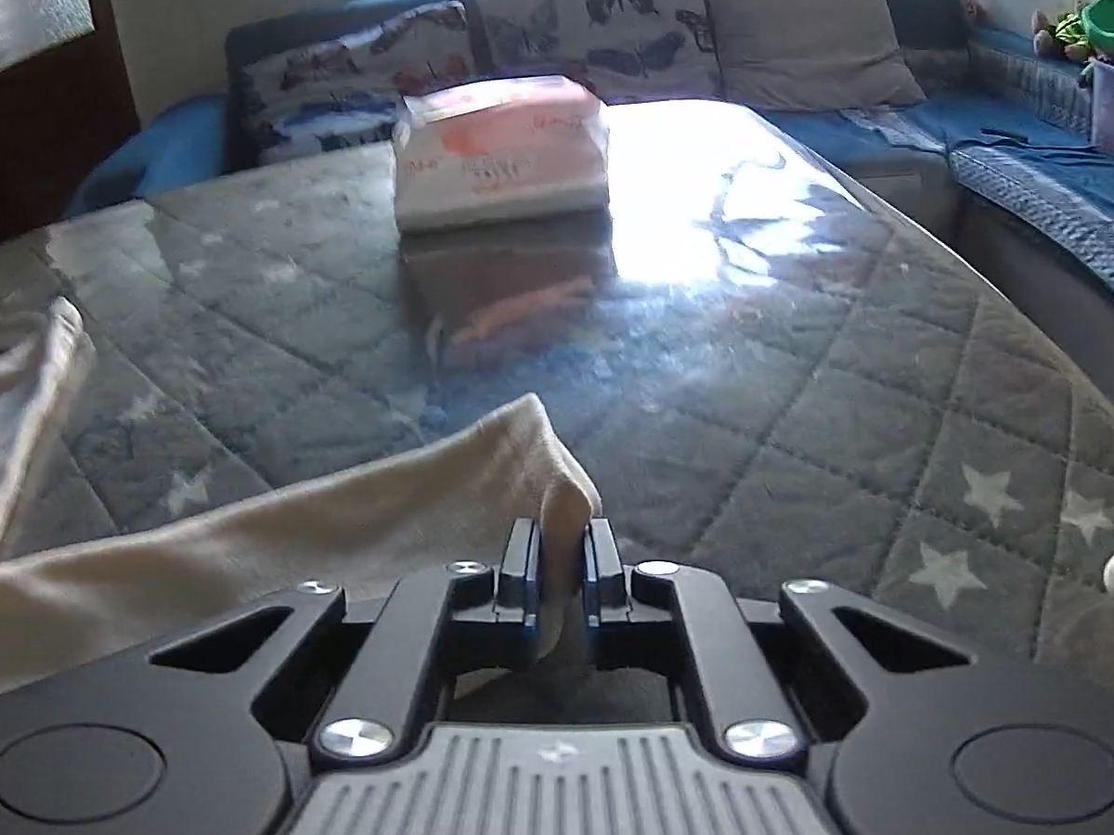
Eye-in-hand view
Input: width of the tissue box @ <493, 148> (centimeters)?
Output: I'd estimate 11.8 cm.
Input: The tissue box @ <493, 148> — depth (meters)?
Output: Approximately 0.361 m.
